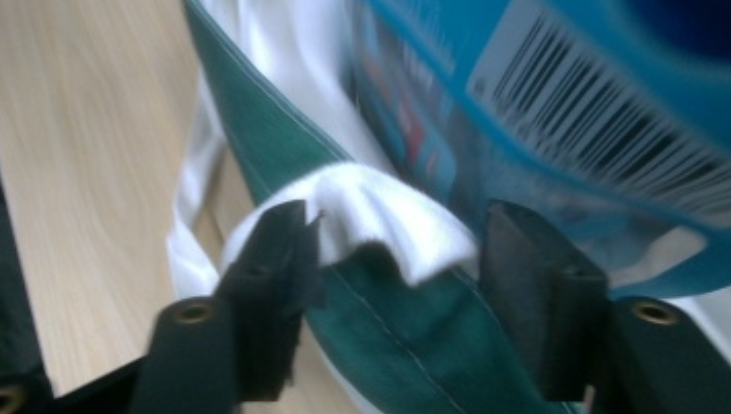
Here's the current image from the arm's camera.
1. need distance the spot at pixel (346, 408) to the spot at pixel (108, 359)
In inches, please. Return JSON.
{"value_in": 5.2}
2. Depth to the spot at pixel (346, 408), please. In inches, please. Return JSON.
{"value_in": 8.9}
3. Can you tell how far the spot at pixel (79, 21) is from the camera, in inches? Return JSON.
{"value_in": 13.3}
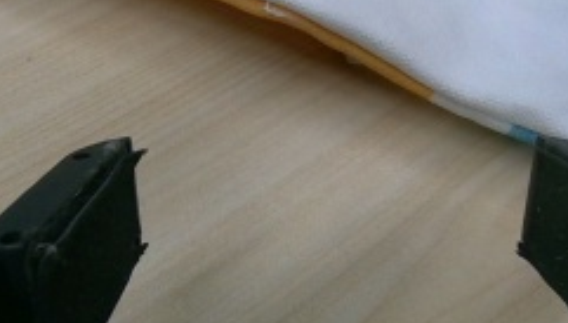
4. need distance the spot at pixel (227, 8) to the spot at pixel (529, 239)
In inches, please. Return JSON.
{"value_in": 5.5}
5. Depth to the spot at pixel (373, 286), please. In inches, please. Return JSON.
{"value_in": 5.8}
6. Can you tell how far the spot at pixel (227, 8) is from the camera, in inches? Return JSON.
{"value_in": 7.6}
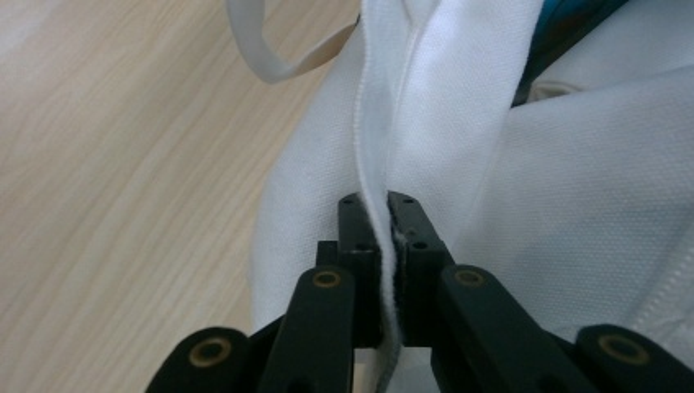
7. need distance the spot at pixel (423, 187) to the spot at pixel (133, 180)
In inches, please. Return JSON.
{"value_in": 7.5}
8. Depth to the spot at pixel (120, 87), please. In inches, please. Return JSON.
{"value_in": 9.5}
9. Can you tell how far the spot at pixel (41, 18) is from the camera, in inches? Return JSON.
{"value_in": 9.8}
